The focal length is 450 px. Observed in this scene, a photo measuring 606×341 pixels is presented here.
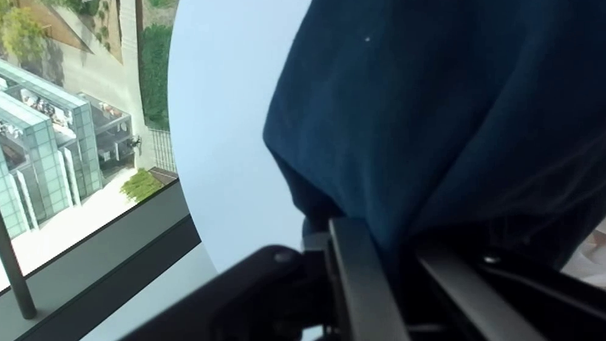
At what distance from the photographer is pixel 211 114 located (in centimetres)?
66.0

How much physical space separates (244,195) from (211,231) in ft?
0.50

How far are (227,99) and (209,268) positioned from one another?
100.1cm

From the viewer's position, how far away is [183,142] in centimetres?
73.8

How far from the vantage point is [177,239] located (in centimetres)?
157.5

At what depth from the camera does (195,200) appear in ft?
2.62

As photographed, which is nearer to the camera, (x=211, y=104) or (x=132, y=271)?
(x=211, y=104)

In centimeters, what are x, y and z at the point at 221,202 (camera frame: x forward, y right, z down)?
(75.3, -13.9, 5.4)

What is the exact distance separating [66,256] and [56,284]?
0.11 metres

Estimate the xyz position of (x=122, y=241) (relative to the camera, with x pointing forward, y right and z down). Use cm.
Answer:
(153.2, -63.5, 25.1)

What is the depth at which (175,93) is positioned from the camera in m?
0.69

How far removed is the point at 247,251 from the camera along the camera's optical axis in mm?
776

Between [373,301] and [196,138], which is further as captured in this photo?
[196,138]

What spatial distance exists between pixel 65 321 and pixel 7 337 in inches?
6.11

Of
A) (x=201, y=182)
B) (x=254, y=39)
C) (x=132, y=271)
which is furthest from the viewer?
(x=132, y=271)

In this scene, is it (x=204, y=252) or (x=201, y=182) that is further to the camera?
(x=204, y=252)

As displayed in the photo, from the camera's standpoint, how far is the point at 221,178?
71.9 cm

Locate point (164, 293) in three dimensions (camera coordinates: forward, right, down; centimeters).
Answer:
(140.0, -44.1, 39.4)

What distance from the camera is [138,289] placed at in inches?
55.06

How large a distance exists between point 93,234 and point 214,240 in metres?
0.93

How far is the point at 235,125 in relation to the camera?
64.0 centimetres

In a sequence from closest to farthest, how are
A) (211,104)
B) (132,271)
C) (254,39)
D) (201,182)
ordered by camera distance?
(254,39)
(211,104)
(201,182)
(132,271)

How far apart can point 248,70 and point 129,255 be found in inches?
44.73
